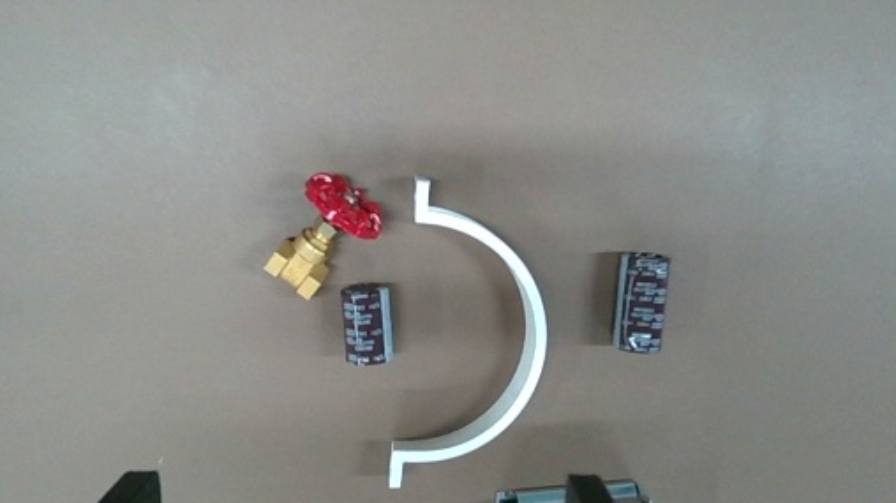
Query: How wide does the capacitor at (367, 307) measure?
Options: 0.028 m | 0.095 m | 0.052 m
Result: 0.028 m
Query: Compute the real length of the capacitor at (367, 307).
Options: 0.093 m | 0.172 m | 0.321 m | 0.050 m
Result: 0.050 m
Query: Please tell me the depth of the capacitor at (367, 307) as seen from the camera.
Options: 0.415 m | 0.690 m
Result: 0.415 m
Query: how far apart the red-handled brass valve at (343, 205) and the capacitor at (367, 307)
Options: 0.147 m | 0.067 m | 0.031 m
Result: 0.067 m
